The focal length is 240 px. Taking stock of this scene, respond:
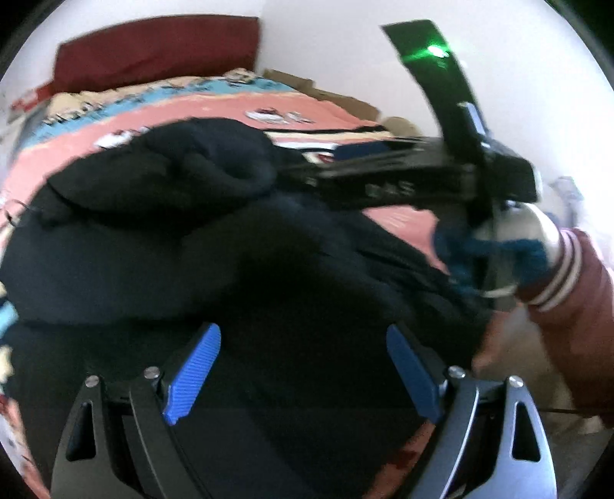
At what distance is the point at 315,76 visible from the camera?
100.6 centimetres

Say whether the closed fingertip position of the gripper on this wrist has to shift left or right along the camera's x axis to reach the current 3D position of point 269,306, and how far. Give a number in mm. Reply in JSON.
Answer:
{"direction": "left", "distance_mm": 27}

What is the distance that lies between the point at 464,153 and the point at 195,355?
160 mm

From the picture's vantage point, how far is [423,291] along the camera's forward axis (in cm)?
23.0

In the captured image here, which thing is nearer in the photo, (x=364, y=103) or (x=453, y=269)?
(x=453, y=269)

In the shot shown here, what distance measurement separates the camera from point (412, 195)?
10.7 centimetres

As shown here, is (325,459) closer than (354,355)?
Yes

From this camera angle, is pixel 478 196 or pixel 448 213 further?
pixel 448 213

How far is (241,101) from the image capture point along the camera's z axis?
834mm

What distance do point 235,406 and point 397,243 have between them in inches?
9.86

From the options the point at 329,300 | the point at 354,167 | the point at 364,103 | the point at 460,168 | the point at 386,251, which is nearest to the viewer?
the point at 460,168

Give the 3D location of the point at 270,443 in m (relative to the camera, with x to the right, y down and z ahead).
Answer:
(-0.021, 0.121, 0.117)

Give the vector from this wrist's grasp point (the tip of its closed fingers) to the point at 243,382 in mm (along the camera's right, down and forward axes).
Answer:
(-41, 52, 13)

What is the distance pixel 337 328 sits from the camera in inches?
7.18

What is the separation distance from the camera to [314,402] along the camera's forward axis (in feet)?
0.467

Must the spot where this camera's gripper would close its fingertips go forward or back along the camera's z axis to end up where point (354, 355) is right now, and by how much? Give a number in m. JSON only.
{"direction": "forward", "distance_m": 0.039}

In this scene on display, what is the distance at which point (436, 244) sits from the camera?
157mm

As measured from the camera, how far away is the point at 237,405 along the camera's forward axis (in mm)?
131

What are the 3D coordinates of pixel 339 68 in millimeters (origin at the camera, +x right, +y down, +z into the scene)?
(180, -937, 876)

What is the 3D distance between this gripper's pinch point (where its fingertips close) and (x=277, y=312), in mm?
57

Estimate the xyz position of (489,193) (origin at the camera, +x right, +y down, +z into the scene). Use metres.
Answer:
(0.100, -0.035, 0.093)

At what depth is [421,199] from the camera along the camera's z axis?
10.6 centimetres

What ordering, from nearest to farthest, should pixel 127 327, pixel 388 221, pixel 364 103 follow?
pixel 127 327 → pixel 388 221 → pixel 364 103

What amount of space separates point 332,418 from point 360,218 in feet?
0.777

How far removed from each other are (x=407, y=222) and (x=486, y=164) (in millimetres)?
308

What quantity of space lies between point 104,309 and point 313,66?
55.21 inches
